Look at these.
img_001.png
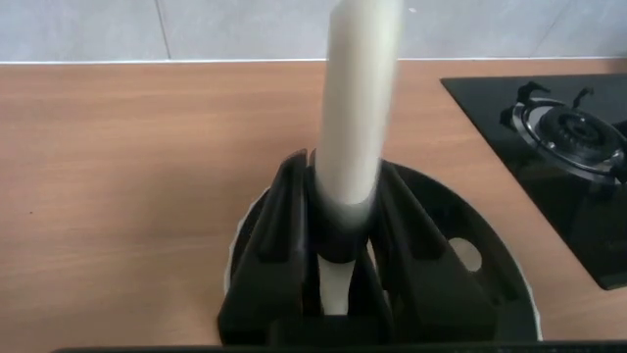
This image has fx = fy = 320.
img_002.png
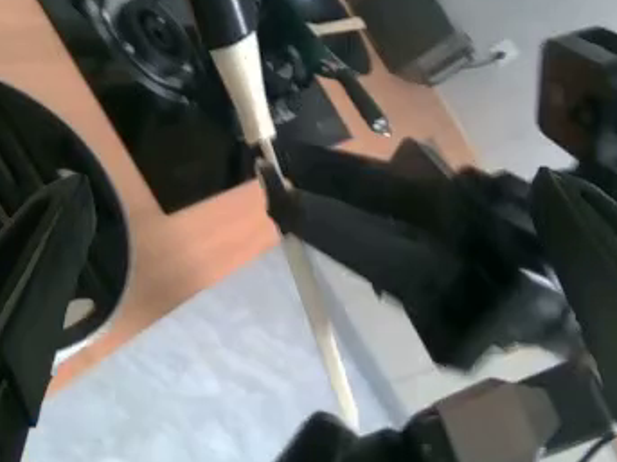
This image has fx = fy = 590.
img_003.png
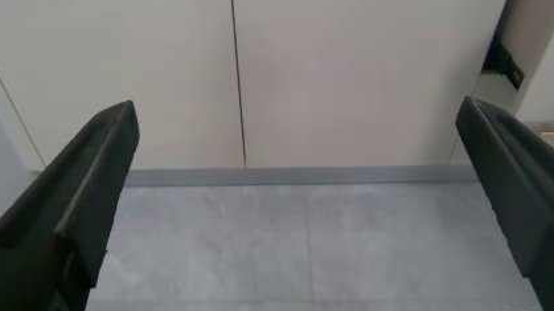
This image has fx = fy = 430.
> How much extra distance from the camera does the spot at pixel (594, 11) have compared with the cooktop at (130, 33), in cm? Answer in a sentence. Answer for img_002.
It's 122.9 cm deeper.
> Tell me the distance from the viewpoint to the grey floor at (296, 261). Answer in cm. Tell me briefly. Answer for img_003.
88.2 cm or so.
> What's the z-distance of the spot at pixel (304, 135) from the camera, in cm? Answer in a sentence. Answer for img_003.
I'd say 82.9 cm.
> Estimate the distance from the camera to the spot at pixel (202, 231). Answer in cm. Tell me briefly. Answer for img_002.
Maybe 68.0 cm.
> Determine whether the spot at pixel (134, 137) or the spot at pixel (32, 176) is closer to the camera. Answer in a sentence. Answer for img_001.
It's the spot at pixel (32, 176).
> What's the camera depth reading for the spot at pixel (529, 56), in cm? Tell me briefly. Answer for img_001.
Looks like 77.0 cm.
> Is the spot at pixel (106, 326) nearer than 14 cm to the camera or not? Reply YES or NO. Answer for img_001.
NO
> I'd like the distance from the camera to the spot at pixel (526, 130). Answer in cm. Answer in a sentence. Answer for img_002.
It's about 204.0 cm away.
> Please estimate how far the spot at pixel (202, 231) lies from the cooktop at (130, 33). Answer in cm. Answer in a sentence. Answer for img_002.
I'd say 25.6 cm.
